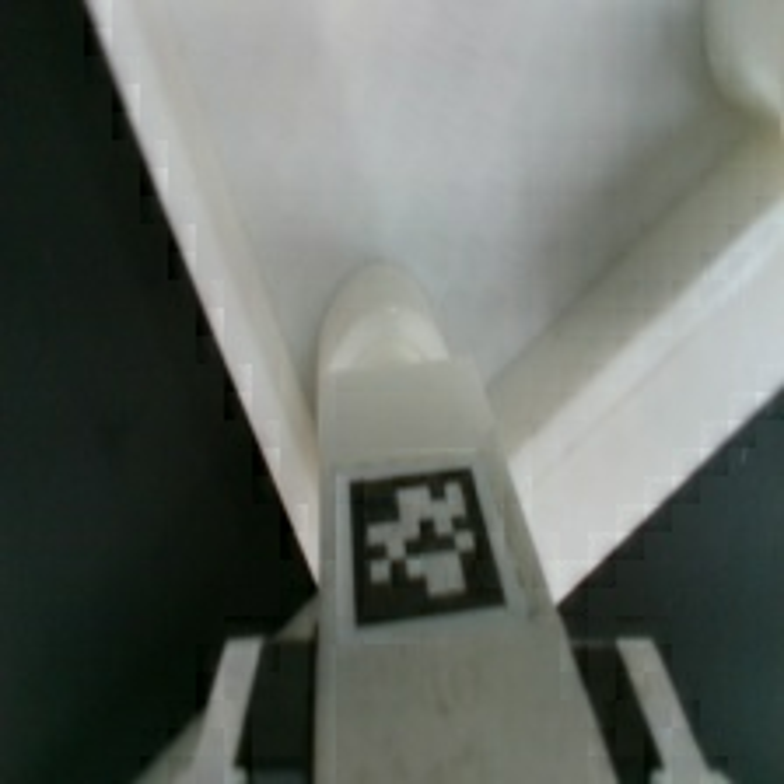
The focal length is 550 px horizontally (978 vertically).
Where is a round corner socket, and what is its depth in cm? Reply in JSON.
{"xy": [379, 316], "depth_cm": 13.1}
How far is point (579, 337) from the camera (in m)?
0.15
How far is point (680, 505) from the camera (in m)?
0.17
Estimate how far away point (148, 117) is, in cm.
10.7
